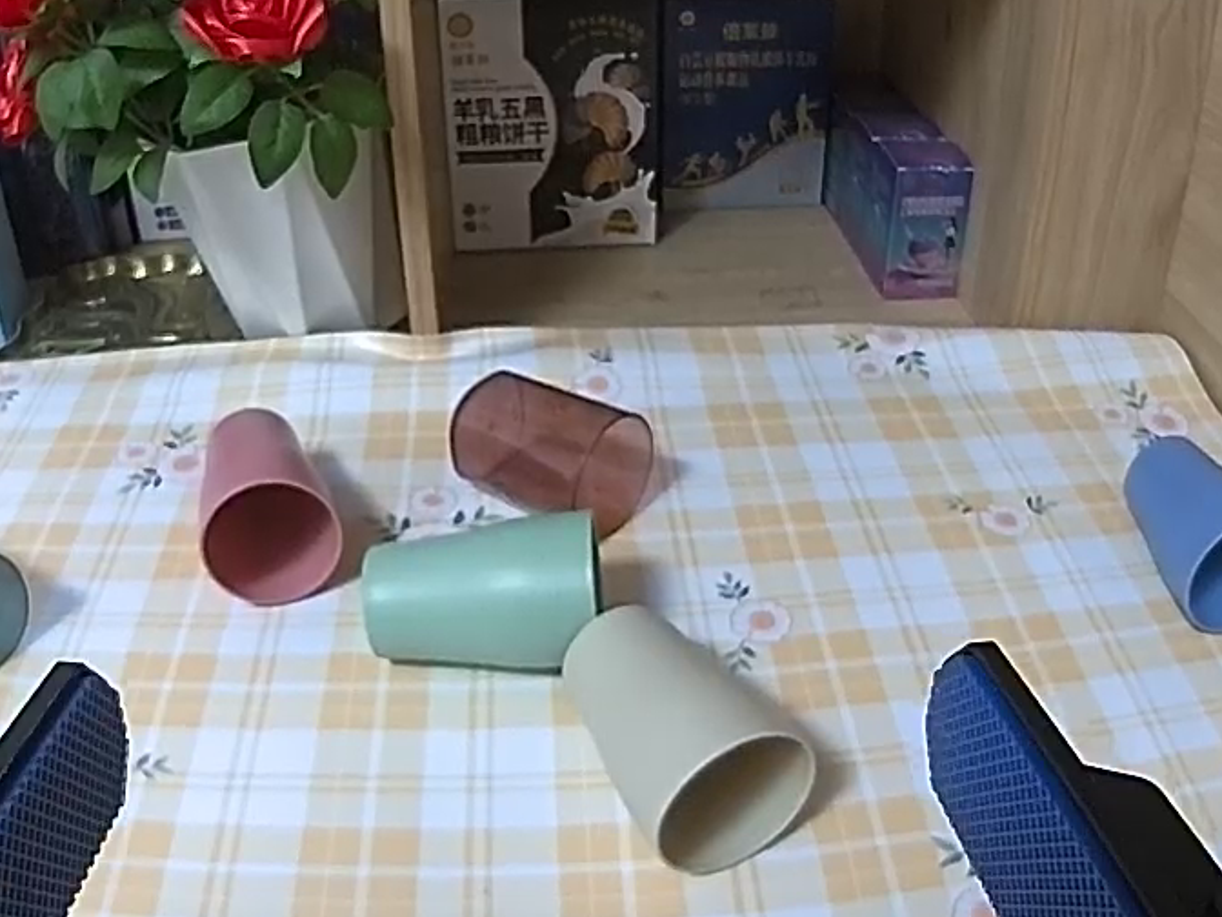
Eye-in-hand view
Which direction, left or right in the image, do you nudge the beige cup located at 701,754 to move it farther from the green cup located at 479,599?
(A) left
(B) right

B

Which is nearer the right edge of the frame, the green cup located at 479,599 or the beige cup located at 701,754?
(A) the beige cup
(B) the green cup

A

